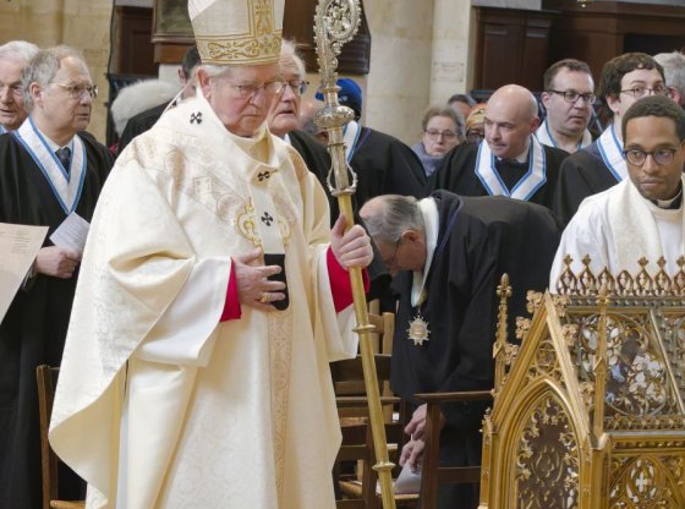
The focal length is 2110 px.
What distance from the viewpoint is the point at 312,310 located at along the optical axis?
232 inches

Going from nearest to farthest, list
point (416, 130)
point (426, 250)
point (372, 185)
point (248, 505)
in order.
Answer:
1. point (248, 505)
2. point (426, 250)
3. point (372, 185)
4. point (416, 130)

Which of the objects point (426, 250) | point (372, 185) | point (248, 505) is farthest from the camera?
point (372, 185)

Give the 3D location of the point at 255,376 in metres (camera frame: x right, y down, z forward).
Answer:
(-0.23, 0.32, 5.62)

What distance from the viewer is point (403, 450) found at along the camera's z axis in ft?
23.9

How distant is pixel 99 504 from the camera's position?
19.0 feet

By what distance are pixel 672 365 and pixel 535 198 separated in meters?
4.82

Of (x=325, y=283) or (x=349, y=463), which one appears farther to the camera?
(x=349, y=463)

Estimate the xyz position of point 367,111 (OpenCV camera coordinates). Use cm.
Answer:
(20, -115, 1703)

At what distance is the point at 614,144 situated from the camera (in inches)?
322

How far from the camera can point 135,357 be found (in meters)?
5.69

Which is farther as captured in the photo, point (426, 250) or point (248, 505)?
point (426, 250)

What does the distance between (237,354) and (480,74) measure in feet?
41.1

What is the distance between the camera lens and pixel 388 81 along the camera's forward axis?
56.4ft

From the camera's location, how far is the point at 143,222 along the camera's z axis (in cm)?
566

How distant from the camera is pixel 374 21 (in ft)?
56.2

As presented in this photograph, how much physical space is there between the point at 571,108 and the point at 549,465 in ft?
18.6

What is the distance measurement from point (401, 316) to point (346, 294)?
1461 mm

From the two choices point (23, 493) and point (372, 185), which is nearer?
point (23, 493)

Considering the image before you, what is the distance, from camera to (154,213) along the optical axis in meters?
5.66

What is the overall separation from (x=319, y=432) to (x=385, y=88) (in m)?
11.6

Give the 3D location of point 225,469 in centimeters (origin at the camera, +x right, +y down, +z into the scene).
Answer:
(-31, 57, 560)

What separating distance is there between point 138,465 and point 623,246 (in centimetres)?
176
